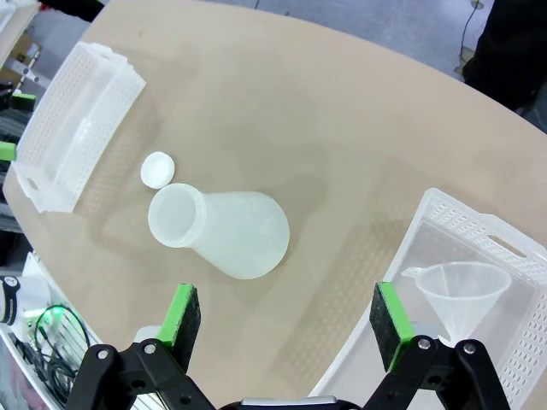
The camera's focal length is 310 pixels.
Q: Between point x=82, y=301 and point x=385, y=250, which is at greater depth?
(a) point x=385, y=250
(b) point x=82, y=301
A: b
Q: quick q: point x=384, y=64 under 200 mm from the cam?
(a) No
(b) Yes
A: a
Q: Out of point x=255, y=391 and point x=331, y=26, which one is the farther away?
(a) point x=331, y=26
(b) point x=255, y=391
A: a
